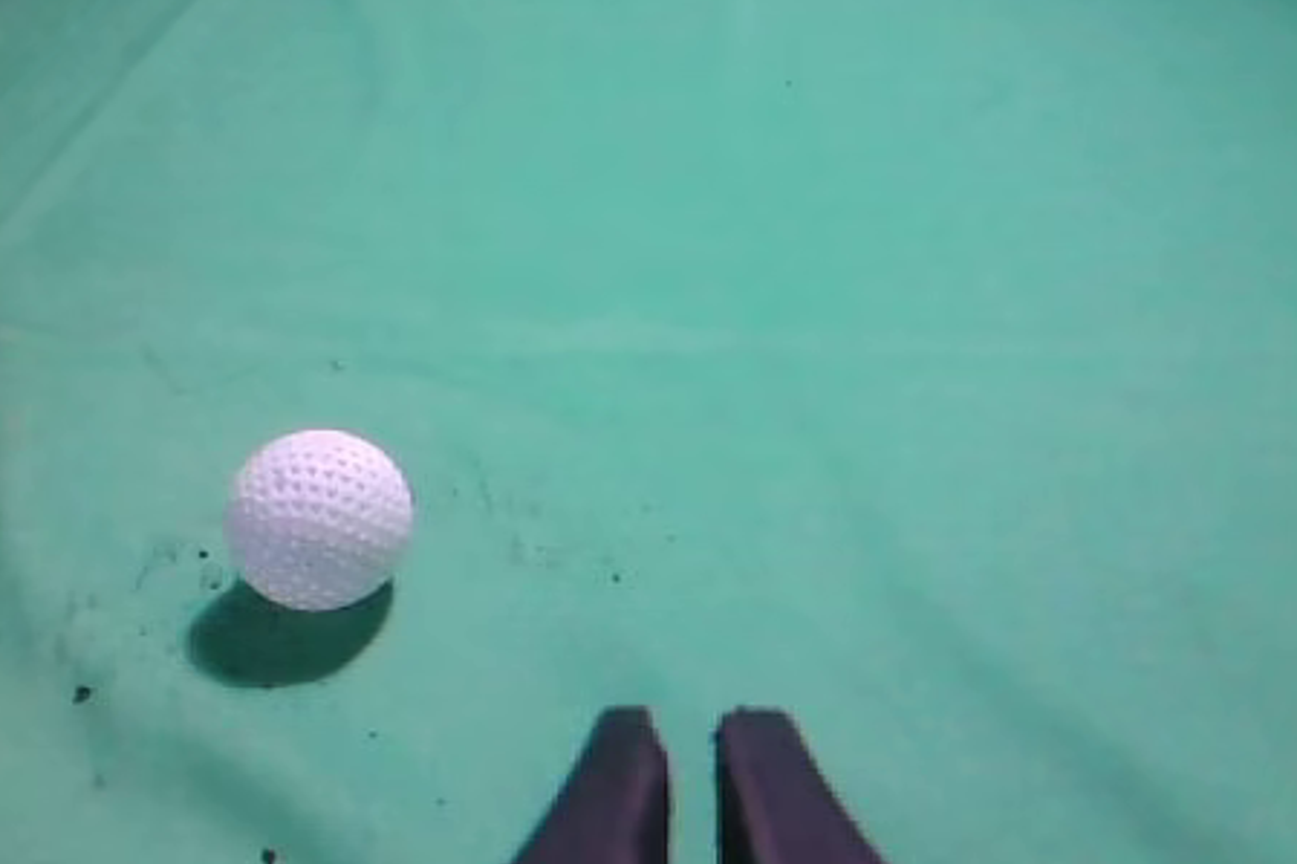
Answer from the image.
open gripper how much for the ball? [cm] A rough figure will do. Number only.
4

Give the depth of the ball relative to the camera. [cm] A rough figure will do. Number only.
30

